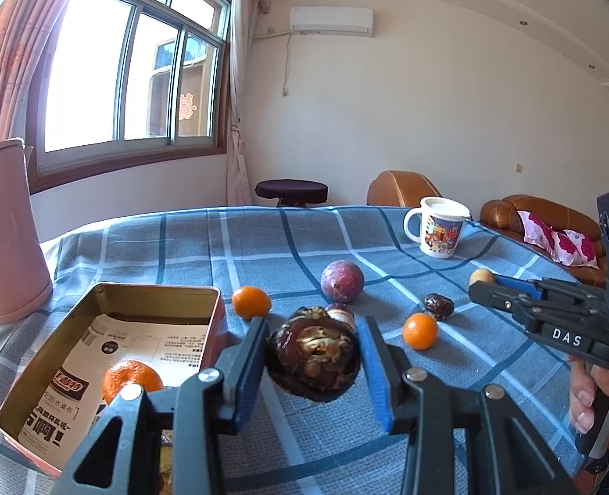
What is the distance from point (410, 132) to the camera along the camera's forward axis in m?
2.246

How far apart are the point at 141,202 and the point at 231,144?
120.4 centimetres

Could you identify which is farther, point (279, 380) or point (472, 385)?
point (472, 385)

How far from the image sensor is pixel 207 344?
17.4 cm

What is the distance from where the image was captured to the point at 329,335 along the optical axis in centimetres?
10.6

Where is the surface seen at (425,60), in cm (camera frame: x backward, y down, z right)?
(-194.5, -183.9, 115.7)

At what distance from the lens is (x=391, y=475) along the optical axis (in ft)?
0.387

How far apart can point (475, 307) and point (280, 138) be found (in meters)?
2.499

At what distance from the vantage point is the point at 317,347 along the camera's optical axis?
0.102 meters

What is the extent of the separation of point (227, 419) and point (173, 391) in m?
0.023

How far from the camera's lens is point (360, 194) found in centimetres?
254.8

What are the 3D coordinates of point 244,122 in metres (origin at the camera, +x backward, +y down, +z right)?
(-2.456, -1.265, -0.614)

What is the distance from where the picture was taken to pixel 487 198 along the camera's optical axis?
2296 millimetres

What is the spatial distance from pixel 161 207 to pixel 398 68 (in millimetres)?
2379

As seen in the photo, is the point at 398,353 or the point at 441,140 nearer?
the point at 398,353

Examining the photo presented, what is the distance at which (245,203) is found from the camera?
98.63 inches

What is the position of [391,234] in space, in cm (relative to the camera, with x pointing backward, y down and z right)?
(-51.9, -2.7, 17.4)

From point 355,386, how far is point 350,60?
107.36 inches

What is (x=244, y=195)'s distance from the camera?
2473 mm

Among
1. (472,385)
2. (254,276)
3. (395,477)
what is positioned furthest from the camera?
(254,276)

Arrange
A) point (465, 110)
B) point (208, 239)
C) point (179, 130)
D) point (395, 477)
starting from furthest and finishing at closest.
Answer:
point (465, 110) → point (179, 130) → point (208, 239) → point (395, 477)

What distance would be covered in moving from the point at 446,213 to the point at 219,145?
7.294 ft
